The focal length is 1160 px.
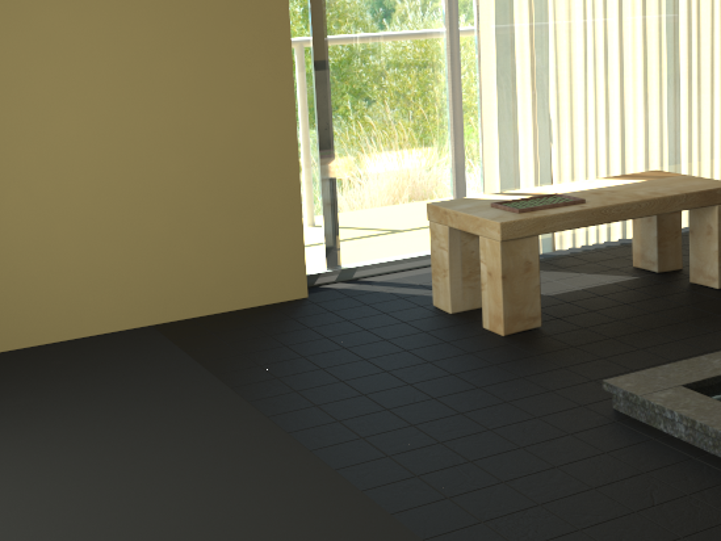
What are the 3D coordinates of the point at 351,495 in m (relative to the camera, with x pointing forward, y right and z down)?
(2.85, -0.02, 0.54)

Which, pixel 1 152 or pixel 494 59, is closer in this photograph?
pixel 1 152

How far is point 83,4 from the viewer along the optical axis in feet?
13.6

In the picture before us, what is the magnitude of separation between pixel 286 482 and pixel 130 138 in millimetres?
1799

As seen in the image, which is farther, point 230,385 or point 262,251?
point 262,251

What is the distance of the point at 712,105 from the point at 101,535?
378 cm

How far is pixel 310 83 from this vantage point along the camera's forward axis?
187 inches

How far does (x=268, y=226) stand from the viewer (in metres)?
4.60

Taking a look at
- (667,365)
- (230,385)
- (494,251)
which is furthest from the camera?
(494,251)

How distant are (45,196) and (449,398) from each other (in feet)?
5.56

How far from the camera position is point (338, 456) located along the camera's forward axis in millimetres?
3092

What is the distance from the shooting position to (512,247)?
3977 millimetres

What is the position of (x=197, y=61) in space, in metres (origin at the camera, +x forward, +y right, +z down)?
(4.35, -0.61, -0.78)

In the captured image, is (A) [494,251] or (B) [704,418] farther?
(A) [494,251]

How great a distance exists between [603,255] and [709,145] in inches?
34.8

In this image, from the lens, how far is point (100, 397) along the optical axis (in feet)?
12.1

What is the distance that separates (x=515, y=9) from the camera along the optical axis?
486 centimetres

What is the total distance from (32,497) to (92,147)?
63.5 inches

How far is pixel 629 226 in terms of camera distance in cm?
532

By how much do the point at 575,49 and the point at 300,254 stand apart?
5.01 feet

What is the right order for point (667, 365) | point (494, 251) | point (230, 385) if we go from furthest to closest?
point (494, 251), point (230, 385), point (667, 365)

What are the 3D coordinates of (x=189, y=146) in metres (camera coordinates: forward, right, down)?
(4.40, -0.64, -0.47)

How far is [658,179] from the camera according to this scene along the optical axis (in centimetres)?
461
